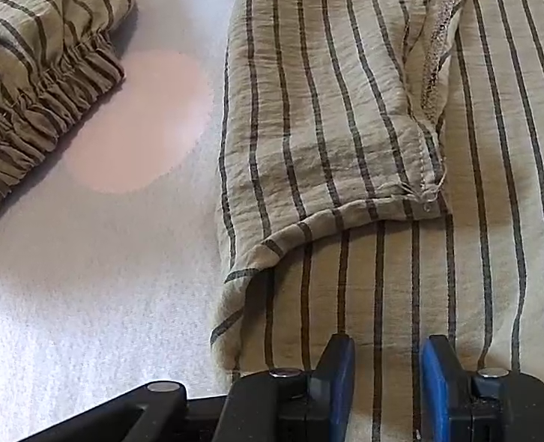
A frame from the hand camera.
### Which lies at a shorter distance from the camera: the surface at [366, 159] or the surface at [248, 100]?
The surface at [366, 159].

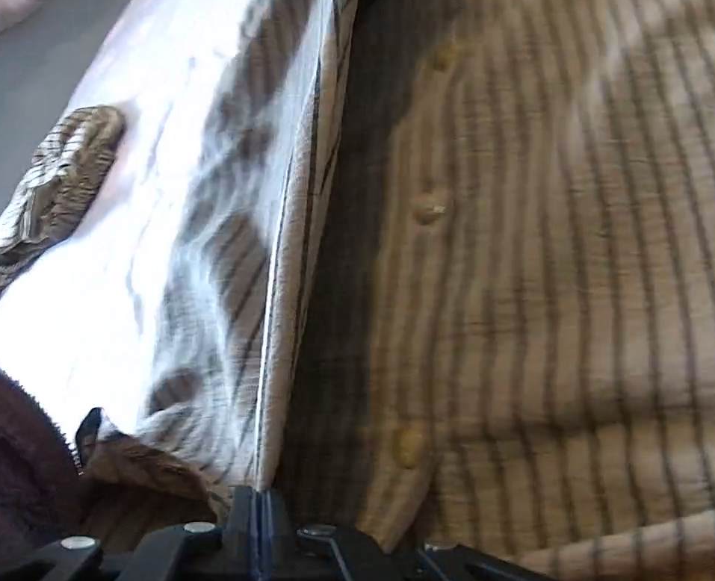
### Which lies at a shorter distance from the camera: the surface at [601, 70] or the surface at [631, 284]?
The surface at [631, 284].

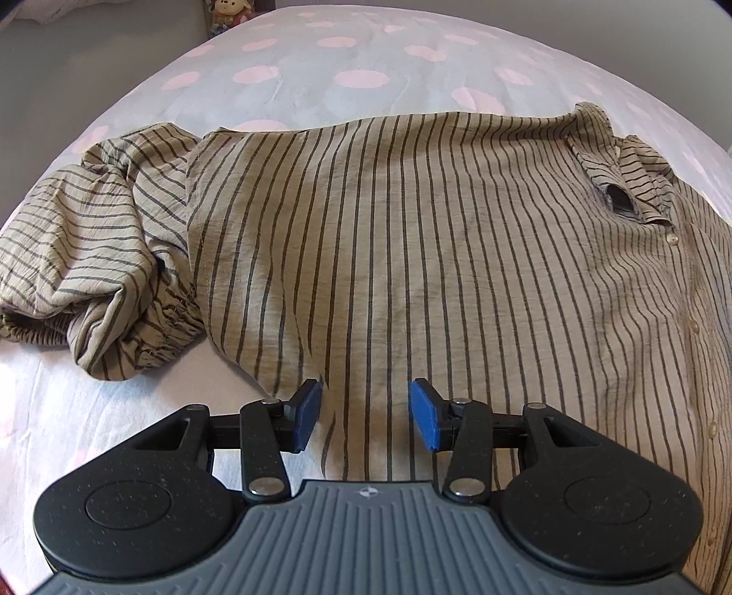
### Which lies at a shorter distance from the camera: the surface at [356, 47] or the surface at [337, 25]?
The surface at [356, 47].

